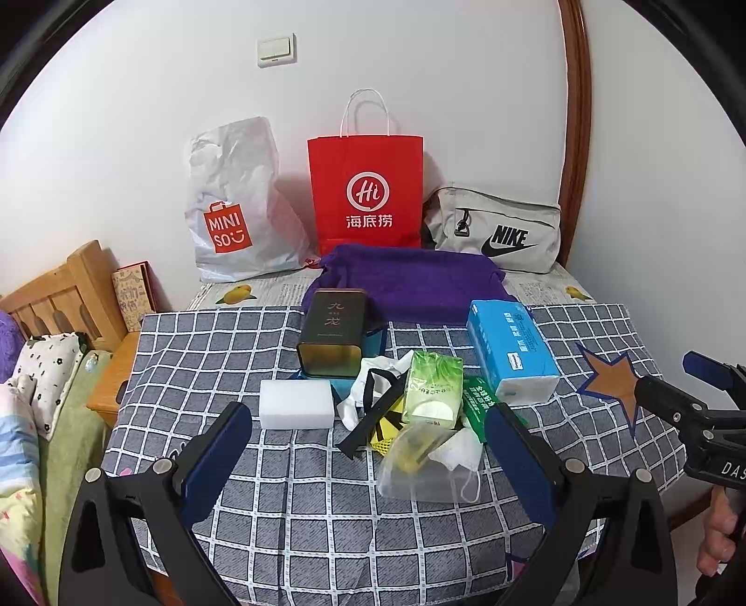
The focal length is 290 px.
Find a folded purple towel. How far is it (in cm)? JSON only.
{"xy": [410, 285], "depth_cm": 53.1}
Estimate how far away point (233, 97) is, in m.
0.455
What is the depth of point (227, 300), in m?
0.506
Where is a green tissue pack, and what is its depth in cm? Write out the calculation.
Position in the image: (433, 389)
Opposite edges: (406, 386), (462, 395)
Apparent span = √((462 - 406)² + (395 - 386)²) = 57 px
Actual span ≈ 5.7 cm
Distance = focal length · actual span / apparent span = 290 · 5.7 / 57 = 29.0 cm
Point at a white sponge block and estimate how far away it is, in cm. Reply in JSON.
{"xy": [297, 403], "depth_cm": 28.9}
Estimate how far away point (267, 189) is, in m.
0.448
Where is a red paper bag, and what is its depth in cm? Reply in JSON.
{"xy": [366, 187], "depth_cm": 52.4}
